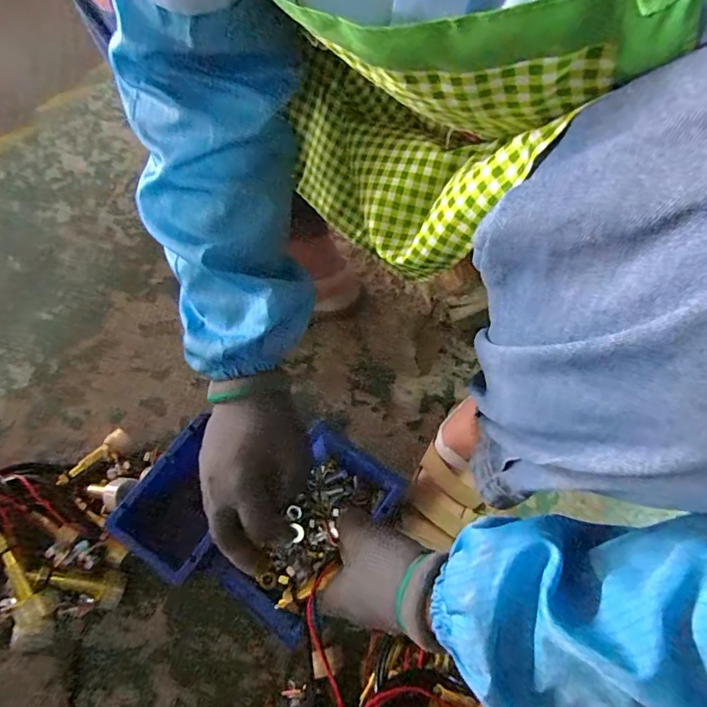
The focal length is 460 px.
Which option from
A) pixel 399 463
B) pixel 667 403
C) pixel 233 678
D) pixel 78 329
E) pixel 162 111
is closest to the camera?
pixel 667 403

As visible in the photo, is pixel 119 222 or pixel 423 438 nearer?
pixel 423 438

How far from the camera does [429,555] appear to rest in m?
0.291

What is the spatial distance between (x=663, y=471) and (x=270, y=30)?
307 millimetres

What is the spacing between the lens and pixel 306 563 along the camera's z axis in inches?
17.83

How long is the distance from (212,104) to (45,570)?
42.1cm

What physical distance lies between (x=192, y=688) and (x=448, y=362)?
0.453 metres

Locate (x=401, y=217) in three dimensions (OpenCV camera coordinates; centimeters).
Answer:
(3.1, -8.8, 30.3)

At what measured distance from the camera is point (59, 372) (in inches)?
23.95

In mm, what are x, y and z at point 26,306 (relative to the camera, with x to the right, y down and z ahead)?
(-475, -68, 671)

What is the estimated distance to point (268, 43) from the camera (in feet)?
0.936

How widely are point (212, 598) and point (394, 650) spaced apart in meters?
0.190

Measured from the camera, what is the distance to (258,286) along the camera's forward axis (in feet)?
1.074

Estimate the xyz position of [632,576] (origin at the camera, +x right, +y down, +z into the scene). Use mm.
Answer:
(130, 104, 216)

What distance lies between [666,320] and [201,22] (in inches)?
10.87

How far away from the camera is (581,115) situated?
17.7cm

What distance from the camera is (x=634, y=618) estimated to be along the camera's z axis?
0.199 metres

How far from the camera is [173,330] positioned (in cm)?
65.6

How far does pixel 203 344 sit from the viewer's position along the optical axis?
33.3 cm

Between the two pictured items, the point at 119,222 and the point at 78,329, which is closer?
the point at 78,329

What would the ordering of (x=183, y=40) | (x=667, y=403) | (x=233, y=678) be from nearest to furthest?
(x=667, y=403) < (x=183, y=40) < (x=233, y=678)

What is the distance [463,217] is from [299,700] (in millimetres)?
404

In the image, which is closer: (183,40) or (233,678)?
(183,40)
